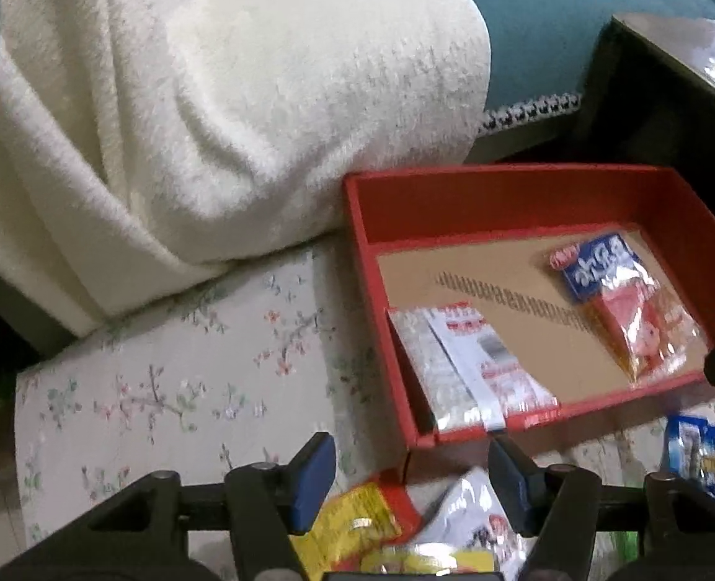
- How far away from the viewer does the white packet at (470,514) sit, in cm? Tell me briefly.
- Looks like 21.4 cm.
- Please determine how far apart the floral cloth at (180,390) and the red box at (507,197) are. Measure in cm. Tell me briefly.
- 26.8 cm or so.
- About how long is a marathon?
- About 42 kilometres
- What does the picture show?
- A robot gripper is over a floral surface with colourful packets and a red-sided box holding two more packets, next to a draped cream cloth.
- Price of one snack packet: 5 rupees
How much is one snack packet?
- 5 rupees
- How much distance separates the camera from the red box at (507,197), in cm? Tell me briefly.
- Somewhere near 32.9 cm.
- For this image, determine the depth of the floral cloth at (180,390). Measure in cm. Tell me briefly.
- The depth is 28.1 cm.
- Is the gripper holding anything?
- No, nothing visible
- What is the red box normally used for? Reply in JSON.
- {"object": "red box", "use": "holding or storing things"}
